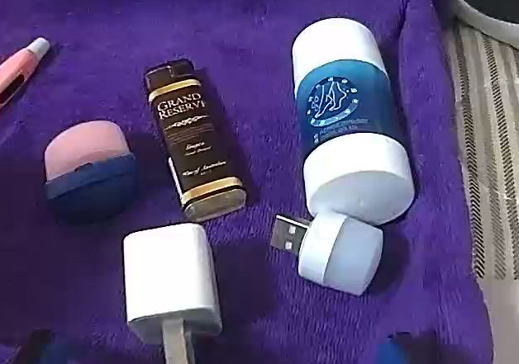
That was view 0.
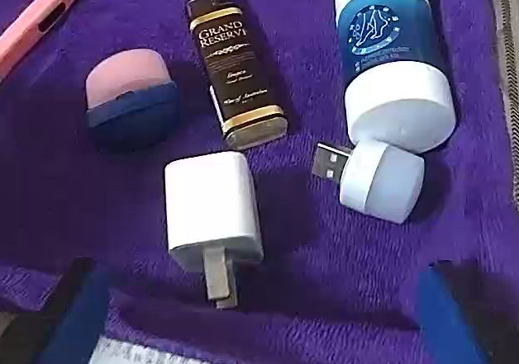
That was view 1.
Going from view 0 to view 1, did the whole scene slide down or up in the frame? Up.
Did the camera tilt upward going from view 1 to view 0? Yes.
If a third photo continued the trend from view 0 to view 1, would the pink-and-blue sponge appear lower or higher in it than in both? Higher.
